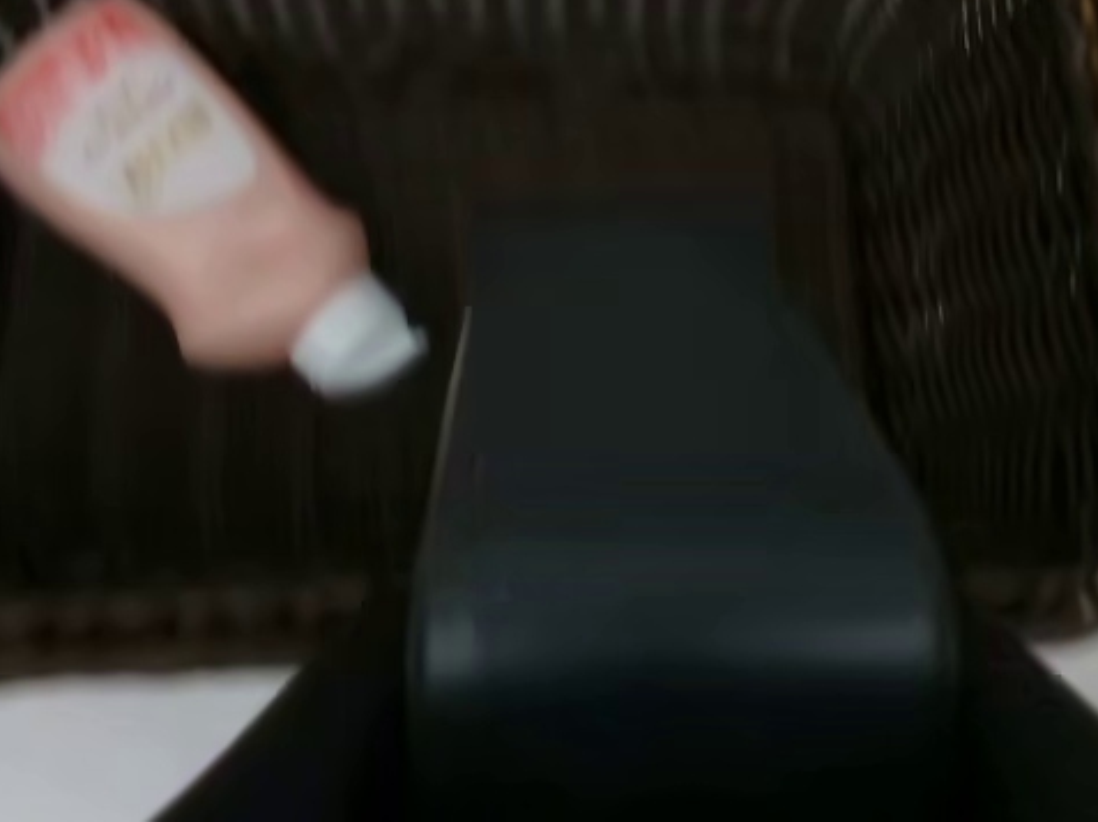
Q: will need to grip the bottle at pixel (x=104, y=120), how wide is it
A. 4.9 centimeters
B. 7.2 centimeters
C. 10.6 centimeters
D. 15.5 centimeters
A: A
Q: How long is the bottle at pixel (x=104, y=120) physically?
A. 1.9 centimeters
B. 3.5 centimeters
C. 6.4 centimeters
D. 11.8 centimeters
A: D
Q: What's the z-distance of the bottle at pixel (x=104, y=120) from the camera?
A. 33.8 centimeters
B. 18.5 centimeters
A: A
